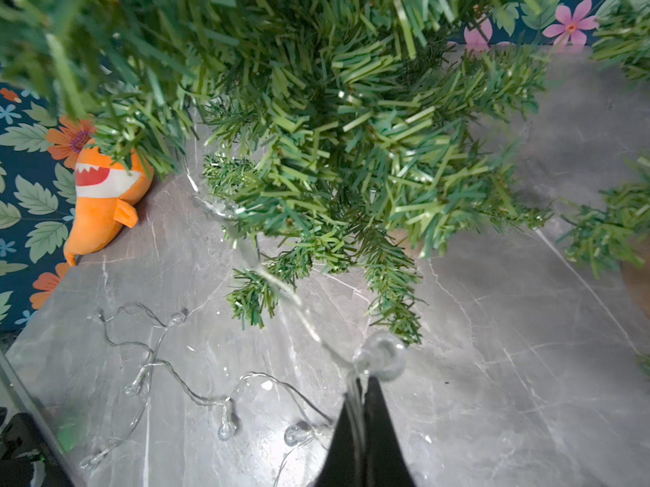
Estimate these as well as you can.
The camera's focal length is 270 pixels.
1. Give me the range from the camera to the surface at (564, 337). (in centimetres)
22.5 cm
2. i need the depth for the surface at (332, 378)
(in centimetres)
29.5 cm
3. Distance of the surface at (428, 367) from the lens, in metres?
0.261 m
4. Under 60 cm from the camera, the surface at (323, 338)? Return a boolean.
true
